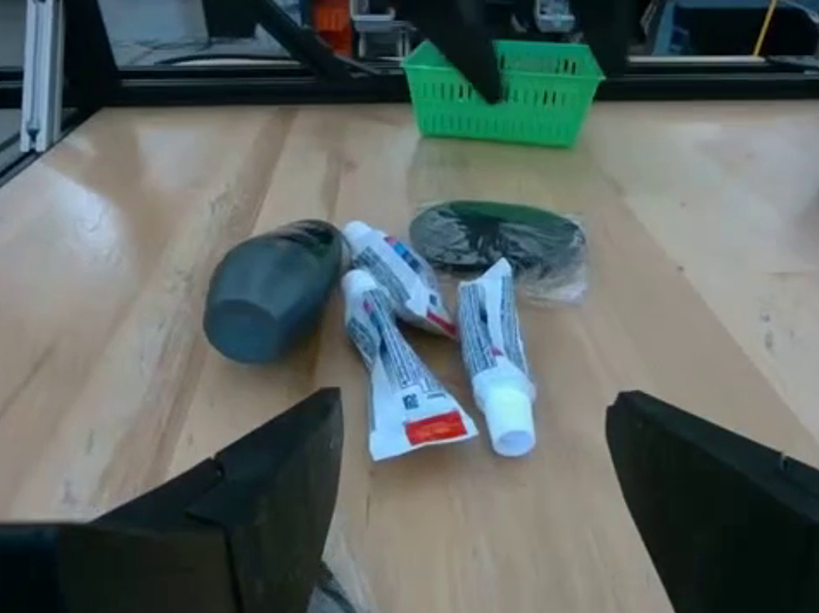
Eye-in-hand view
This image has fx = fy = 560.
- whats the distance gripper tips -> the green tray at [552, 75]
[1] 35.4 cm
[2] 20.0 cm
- 1
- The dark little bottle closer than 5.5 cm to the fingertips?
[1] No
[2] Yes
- 1
